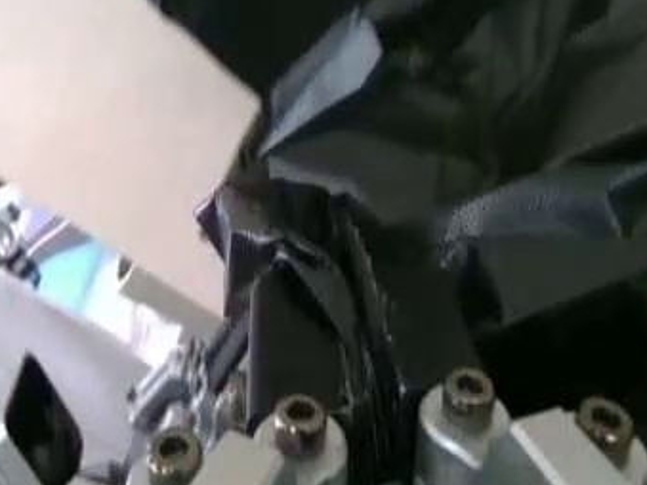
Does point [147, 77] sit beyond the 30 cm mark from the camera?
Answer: Yes.
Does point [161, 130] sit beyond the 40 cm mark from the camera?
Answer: Yes.
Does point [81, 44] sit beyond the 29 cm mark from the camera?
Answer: Yes.
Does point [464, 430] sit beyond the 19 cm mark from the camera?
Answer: No.
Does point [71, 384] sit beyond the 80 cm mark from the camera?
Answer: Yes.
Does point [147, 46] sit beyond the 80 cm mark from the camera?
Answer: No.
